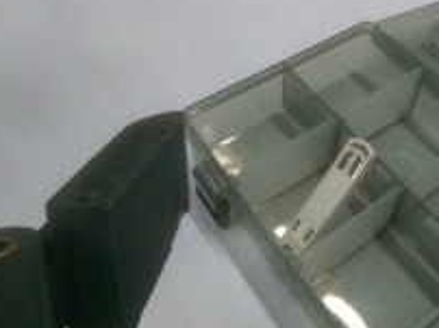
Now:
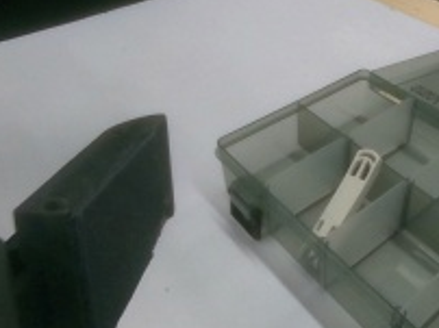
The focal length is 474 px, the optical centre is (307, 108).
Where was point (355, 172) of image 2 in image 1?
[342, 166]
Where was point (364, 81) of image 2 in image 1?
[365, 35]
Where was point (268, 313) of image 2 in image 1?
[228, 320]
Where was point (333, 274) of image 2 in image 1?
[303, 296]
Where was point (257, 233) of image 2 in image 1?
[224, 221]
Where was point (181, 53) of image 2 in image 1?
out of view
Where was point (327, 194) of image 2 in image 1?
[309, 174]
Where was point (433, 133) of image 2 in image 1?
out of view
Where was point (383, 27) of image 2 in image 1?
out of view
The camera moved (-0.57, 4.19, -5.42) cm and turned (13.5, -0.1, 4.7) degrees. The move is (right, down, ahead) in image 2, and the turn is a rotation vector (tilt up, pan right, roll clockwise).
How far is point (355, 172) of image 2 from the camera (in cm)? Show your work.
Match in image 1: (342, 166)
Lens distortion: small
Without the rotation = (342, 166) rotated by (-13.5, 0.1, -4.7) degrees = (355, 281)
Parallax in y = 281 − 172 = 109 px
Pixels from centre = 281 − 108 = 173 px
Depth = (focal length × move down − pixels from centre × move ahead) / parallax = (474 × 4.19 − 173 × (-5.42)) / 109 = (1986.06 − (-937.66)) / 109 = 2923.72 / 109 = 26.8 cm
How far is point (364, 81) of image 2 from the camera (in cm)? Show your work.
Match in image 1: (365, 35)
Lens distortion: small
Without the rotation = (365, 35) rotated by (-13.5, 0.1, -4.7) degrees = (364, 143)
Parallax in y = 143 − 81 = 62 px
Pixels from centre = 143 − 108 = 35 px
Depth = (focal length × move down − pixels from centre × move ahead) / parallax = (474 × 4.19 − 35 × (-5.42)) / 62 = (1986.06 − (-189.7)) / 62 = 2175.76 / 62 = 35.1 cm
